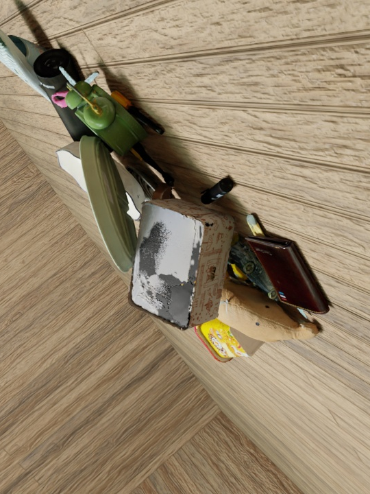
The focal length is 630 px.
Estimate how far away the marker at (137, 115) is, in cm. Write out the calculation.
Opposite edges: (111, 92), (163, 134)
True span across the view ≈ 10.2 cm
Span in pixels = √((163 - 111)² + (134 - 92)²) = 67 px
Depth = focal length · true span / span in pixels = 630 · 10.2 / 67 = 95.9 cm
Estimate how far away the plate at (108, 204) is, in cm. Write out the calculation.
Opposite edges: (89, 136), (130, 270)
True span across the view ≈ 22.6 cm
Span in pixels = √((130 - 89)² + (270 - 136)²) = 140 px
Depth = focal length · true span / span in pixels = 630 · 22.6 / 140 = 101.7 cm
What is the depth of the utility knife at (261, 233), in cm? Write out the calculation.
Opposite edges: (251, 212), (306, 318)
True span across the view ≈ 17.3 cm
Span in pixels = √((306 - 251)² + (318 - 212)²) = 119 px
Depth = focal length · true span / span in pixels = 630 · 17.3 / 119 = 91.6 cm
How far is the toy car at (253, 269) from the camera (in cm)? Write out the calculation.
Opposite edges: (237, 239), (278, 300)
True span across the view ≈ 11.4 cm
Span in pixels = √((278 - 237)² + (300 - 239)²) = 73 px
Depth = focal length · true span / span in pixels = 630 · 11.4 / 73 = 98.4 cm
